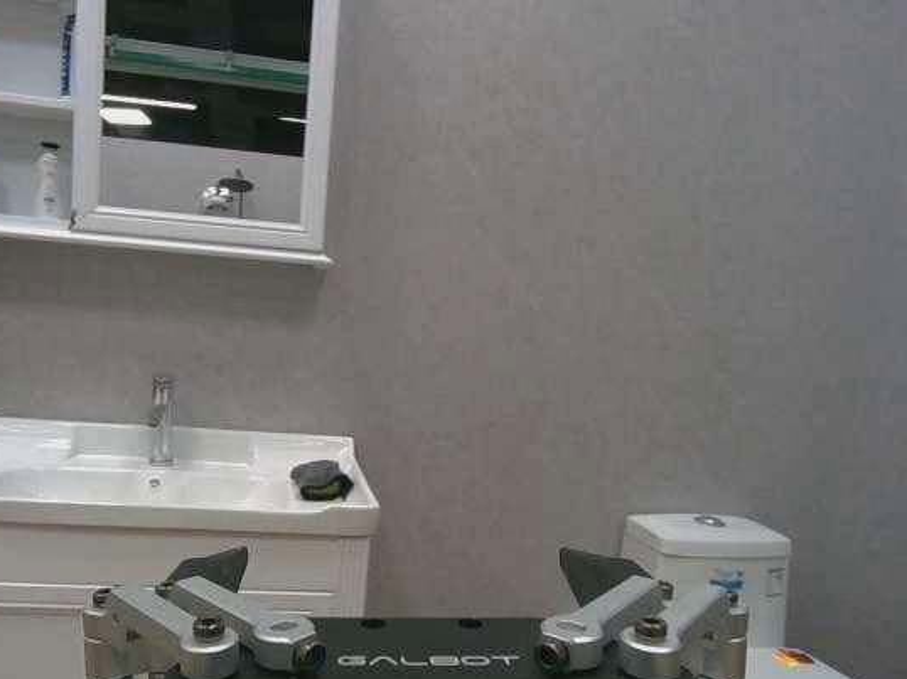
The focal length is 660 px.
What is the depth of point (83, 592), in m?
0.94
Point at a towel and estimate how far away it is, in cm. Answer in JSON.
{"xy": [321, 479], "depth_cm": 120.8}
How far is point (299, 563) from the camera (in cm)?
103.2
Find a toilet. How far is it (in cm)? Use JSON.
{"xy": [784, 673], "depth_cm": 135.3}
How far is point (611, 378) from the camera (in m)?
1.55
